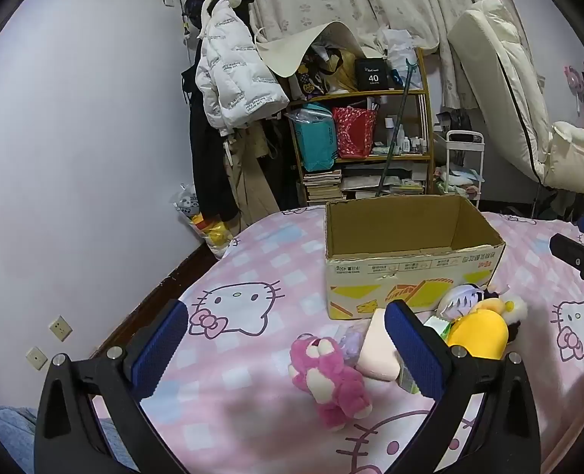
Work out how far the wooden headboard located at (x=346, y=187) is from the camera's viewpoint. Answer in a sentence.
I can't tell, because I don't see any wooden headboard.

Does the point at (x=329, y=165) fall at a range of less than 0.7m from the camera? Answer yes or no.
No.

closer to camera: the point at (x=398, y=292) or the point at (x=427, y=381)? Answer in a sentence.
The point at (x=427, y=381) is closer to the camera.

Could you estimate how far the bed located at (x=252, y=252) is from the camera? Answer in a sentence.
It's 0.514m away.

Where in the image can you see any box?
(x=412, y=275)

